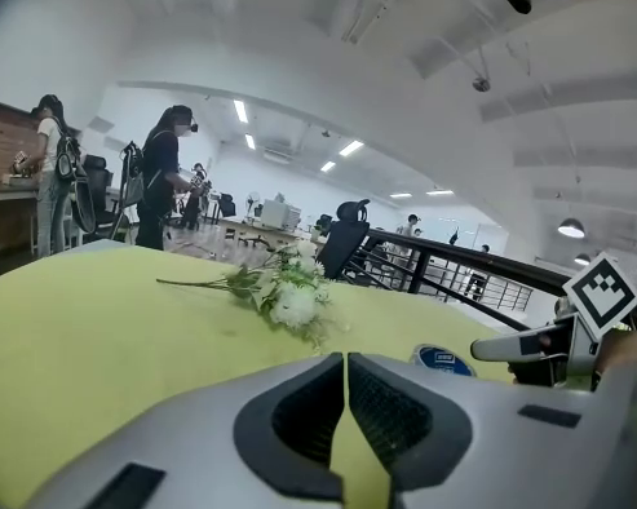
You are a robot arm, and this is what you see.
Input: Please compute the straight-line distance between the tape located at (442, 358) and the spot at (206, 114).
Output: 6.41 m
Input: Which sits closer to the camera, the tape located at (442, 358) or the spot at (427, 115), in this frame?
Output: the tape located at (442, 358)
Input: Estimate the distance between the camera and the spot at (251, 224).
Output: 1.73 m
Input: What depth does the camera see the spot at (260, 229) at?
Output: 1.72 m
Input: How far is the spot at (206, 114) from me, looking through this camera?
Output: 4.25 m
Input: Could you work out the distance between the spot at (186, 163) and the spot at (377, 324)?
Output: 6.09 m
